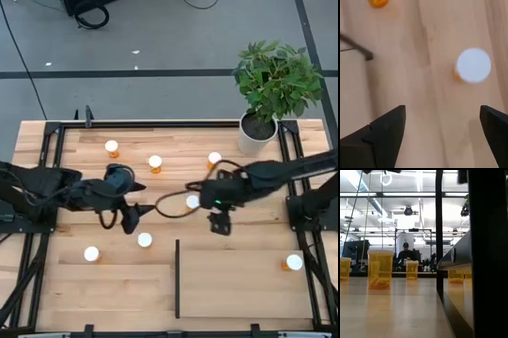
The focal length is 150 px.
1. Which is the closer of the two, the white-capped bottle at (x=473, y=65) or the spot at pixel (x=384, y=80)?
The white-capped bottle at (x=473, y=65).
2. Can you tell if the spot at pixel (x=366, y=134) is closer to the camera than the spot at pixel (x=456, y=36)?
Yes.
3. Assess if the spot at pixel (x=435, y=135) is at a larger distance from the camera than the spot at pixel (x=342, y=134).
Yes.
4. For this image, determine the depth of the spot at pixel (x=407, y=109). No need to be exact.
Roughly 26 cm.
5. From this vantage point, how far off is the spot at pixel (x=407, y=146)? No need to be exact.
Roughly 26 cm.
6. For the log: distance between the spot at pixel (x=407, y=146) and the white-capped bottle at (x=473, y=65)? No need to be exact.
Roughly 17 cm.
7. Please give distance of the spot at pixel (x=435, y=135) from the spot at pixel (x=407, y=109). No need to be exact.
Roughly 6 cm.
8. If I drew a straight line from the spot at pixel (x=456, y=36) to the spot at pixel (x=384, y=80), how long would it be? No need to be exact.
Roughly 14 cm.
